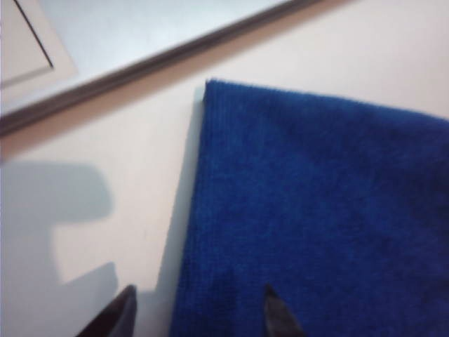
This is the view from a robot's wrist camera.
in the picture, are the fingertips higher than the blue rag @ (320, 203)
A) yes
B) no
B) no

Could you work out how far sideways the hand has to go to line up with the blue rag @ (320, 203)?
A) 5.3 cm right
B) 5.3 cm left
A) 5.3 cm right

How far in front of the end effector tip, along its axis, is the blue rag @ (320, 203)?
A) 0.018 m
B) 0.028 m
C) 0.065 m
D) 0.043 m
C) 0.065 m

